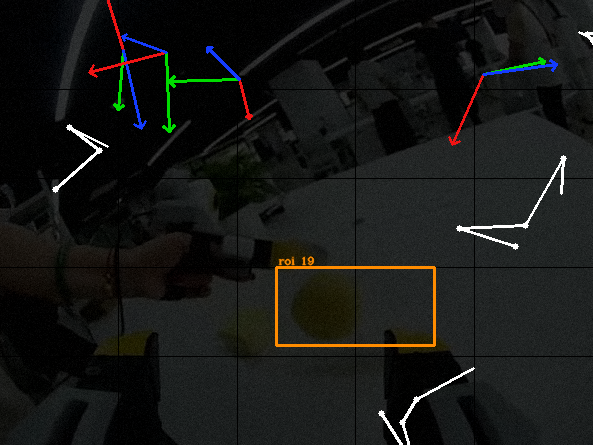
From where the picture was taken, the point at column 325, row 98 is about 5.1 meters away.
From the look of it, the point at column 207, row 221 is 0.3 meters from the camera.
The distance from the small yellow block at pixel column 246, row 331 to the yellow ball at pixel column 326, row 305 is 0.2 meters.
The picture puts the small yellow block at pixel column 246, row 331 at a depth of 0.4 meters.
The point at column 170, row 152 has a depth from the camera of 5.2 meters.
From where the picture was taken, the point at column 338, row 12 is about 3.7 meters away.
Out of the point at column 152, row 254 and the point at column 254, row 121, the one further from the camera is the point at column 254, row 121.
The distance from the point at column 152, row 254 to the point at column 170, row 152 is 5.9 meters.
